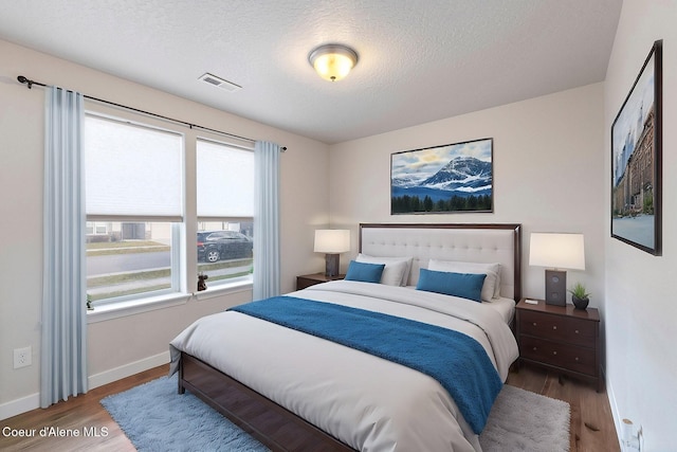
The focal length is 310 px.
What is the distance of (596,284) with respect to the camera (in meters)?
2.78

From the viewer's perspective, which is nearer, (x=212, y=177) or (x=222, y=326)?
(x=222, y=326)

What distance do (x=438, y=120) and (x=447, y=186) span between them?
805mm

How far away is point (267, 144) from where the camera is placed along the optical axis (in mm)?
3863

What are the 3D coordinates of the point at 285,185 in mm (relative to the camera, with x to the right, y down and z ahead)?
(-713, -536, 4164)

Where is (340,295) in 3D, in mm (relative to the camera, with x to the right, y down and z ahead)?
(15, 672, 3002)

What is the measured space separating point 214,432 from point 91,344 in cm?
141

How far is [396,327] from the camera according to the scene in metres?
2.11

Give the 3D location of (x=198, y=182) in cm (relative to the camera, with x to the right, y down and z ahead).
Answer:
(-150, -47, 335)

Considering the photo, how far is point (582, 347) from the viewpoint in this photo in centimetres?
250

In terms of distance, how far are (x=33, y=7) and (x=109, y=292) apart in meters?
2.14

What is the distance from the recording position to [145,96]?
2.87m

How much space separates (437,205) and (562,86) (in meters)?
1.62

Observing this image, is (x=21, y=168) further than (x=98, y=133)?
No

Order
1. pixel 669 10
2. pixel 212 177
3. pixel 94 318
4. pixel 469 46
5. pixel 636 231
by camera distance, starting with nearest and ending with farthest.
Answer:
pixel 669 10 < pixel 636 231 < pixel 469 46 < pixel 94 318 < pixel 212 177

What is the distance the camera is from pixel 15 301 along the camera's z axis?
2.22m

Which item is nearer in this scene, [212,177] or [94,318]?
[94,318]

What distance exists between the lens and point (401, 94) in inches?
118

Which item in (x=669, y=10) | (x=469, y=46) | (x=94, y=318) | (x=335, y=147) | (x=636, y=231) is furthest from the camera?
(x=335, y=147)

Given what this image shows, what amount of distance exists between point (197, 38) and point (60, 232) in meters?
1.77

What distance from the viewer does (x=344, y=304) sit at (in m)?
2.74

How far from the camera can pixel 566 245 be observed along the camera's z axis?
8.76 feet

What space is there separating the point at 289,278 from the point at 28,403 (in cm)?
260
